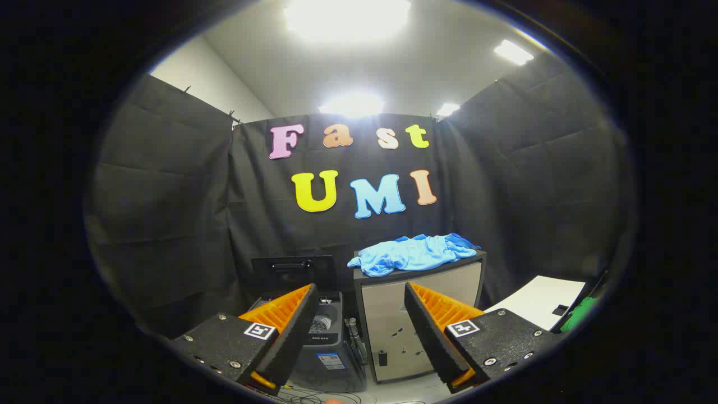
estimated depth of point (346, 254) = 1.2 metres.
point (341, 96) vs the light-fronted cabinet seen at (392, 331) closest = The light-fronted cabinet seen at (392, 331).
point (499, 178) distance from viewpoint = 0.9 metres.
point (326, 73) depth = 1.9 metres.
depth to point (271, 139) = 1.2 metres.
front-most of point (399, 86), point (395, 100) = Point (399, 86).
